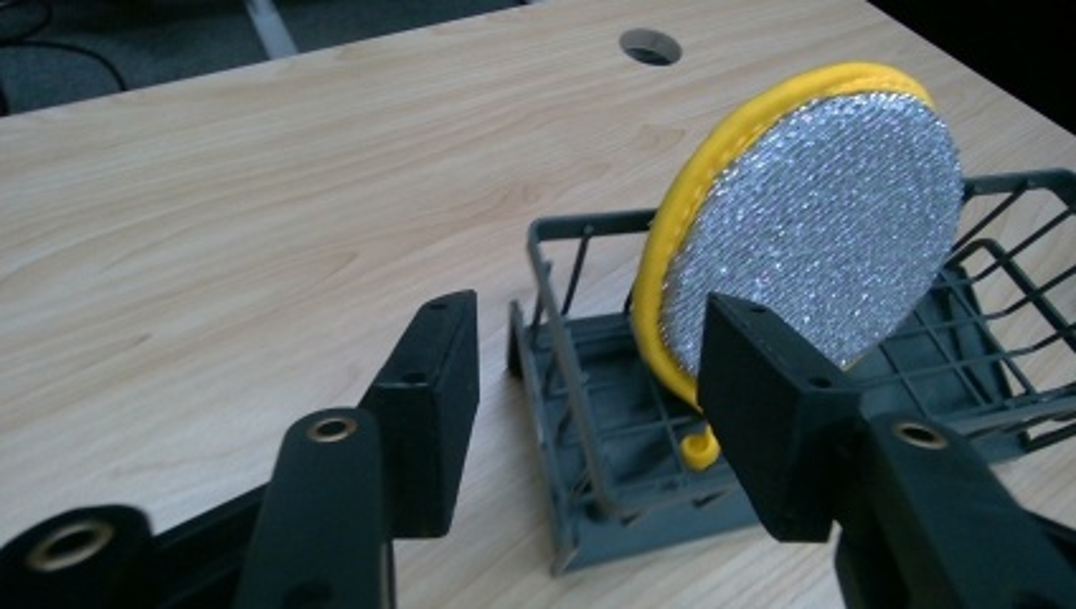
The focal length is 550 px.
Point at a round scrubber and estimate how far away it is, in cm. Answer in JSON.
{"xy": [805, 222], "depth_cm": 16.6}
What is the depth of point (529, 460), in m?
0.237
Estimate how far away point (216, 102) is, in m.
0.334
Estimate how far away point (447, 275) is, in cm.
28.5
